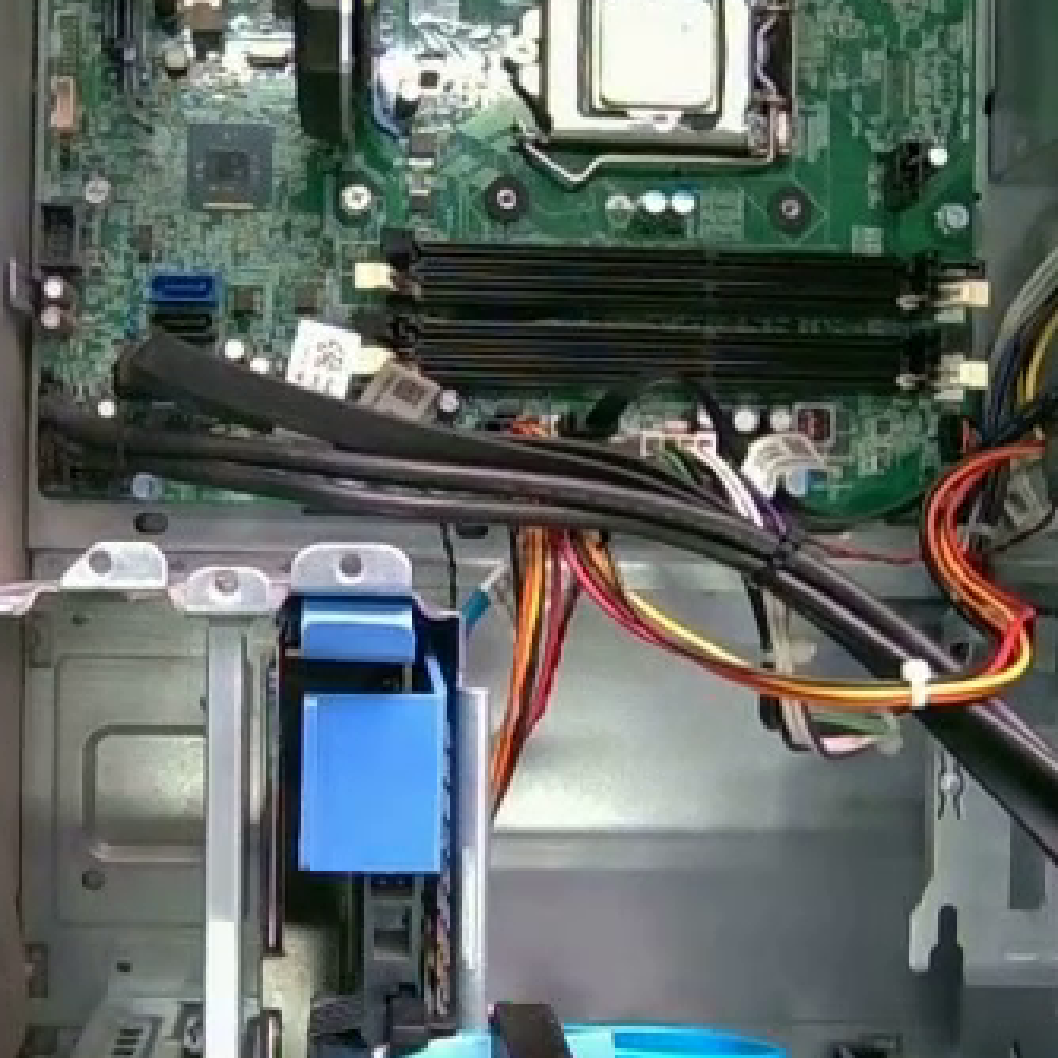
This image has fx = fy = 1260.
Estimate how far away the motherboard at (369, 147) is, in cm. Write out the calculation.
Real span ≈ 24.3 cm
Opposite edges: (42, 147), (974, 147)
Span in the image = 974 − 42 = 932 px
Depth = focal length × real span / span in the image = 1260 × 24.3 / 932 = 32.9 cm
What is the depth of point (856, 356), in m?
0.32
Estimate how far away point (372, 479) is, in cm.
25.1
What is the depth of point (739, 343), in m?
0.32
